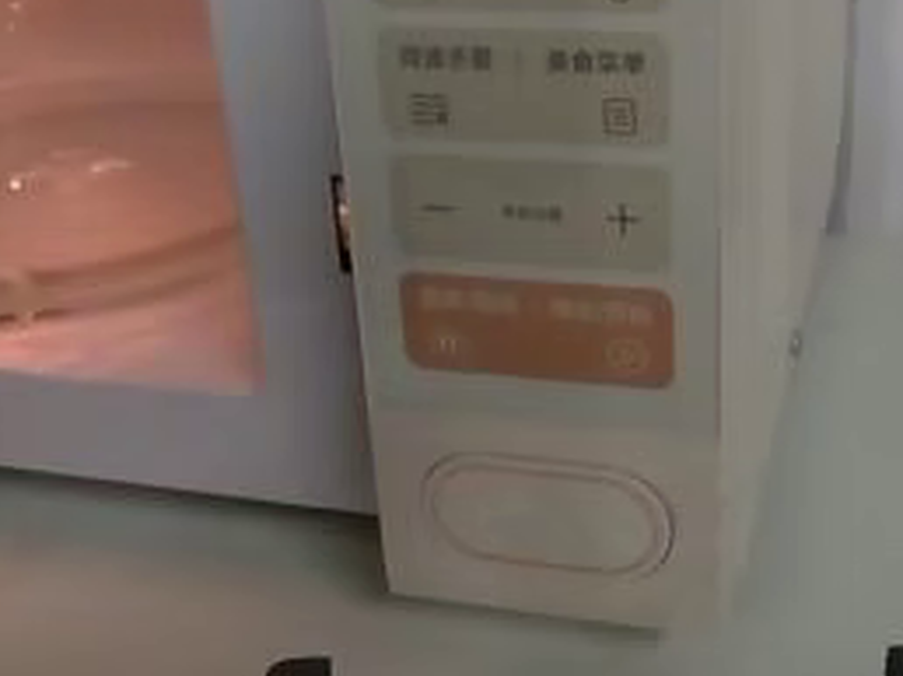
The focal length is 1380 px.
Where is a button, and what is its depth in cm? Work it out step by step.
Pixel: (512, 509)
Edge pixels: (426, 501), (670, 527)
Size in the image = √((670 − 426)² + (527 − 501)²) = 245 px
True size ≈ 5.6 cm
Distance = focal length × true size / size in the image = 1380 × 5.6 / 245 = 31.5 cm
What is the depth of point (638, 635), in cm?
33.4
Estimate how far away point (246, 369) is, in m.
0.351
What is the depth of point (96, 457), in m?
0.369
